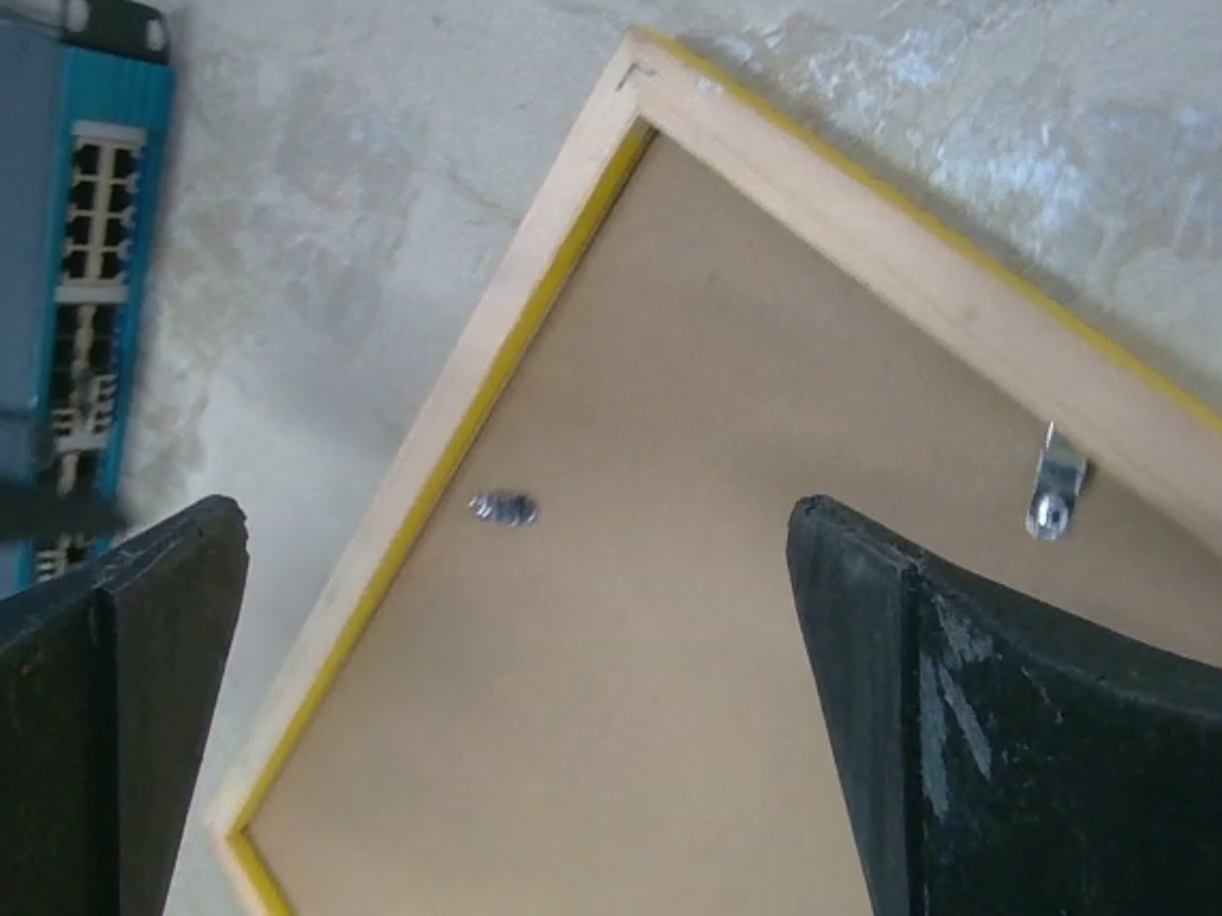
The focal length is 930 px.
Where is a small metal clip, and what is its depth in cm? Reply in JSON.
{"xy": [1060, 478], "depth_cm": 17.9}
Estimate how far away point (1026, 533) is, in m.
0.183
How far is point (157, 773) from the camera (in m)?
0.113
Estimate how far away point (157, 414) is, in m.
0.395
